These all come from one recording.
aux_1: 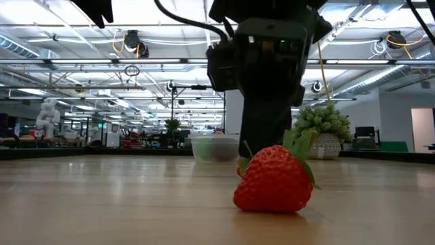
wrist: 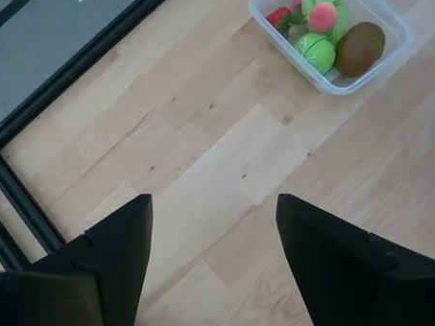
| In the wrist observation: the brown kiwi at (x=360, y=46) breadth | 4.6cm |
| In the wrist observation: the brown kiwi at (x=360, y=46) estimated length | 6.6cm |
